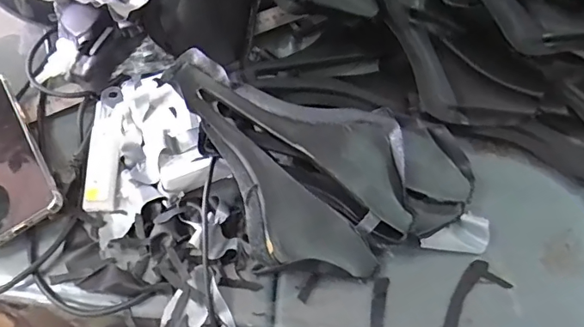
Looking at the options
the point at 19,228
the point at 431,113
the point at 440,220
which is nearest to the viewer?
the point at 19,228

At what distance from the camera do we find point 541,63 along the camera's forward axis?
503 millimetres

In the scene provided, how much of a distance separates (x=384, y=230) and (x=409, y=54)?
0.647ft

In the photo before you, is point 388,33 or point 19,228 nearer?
point 19,228

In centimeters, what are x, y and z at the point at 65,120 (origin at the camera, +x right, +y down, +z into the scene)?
(-22.5, -4.3, 47.0)

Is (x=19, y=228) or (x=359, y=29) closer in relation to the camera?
(x=19, y=228)

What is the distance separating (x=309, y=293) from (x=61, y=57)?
1.142 feet

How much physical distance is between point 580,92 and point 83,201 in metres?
0.494

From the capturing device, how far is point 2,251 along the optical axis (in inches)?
15.71

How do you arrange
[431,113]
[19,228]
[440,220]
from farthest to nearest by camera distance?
[431,113] > [440,220] > [19,228]

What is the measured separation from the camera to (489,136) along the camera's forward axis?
0.498 m

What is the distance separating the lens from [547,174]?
484 mm

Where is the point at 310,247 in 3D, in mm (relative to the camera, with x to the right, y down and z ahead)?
(14, 67, 389)

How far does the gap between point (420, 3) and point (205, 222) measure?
12.06 inches

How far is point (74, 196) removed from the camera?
16.44 inches

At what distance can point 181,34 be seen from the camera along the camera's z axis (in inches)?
18.17

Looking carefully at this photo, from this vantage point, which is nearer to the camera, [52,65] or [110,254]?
[110,254]

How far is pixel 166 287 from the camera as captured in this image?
1.266ft

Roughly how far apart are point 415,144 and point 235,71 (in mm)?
183

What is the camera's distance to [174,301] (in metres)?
0.381

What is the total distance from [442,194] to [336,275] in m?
0.123

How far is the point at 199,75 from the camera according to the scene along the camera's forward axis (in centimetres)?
42.3

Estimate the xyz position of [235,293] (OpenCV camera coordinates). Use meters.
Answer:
(-0.047, 0.105, 0.395)
